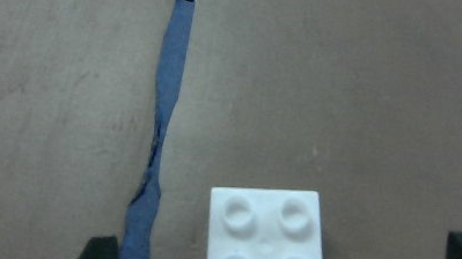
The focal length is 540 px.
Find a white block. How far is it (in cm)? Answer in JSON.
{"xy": [264, 256], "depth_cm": 14.9}
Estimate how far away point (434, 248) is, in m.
0.169
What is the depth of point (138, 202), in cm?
17.8
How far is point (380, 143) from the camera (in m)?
0.189
